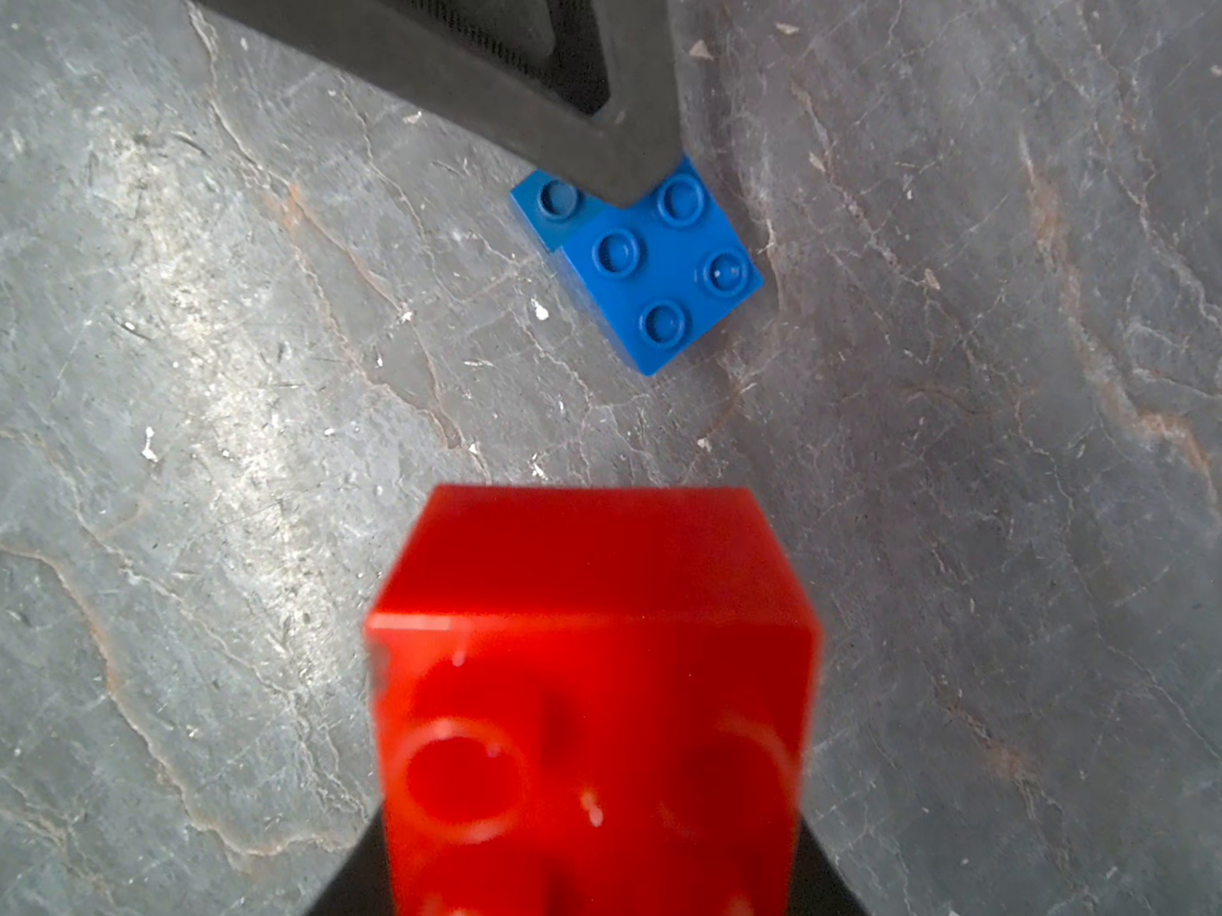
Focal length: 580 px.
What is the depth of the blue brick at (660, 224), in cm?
12.0
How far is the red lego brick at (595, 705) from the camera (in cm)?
5.3
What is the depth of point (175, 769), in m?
0.157
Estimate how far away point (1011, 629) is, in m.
0.186
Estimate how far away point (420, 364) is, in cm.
15.2
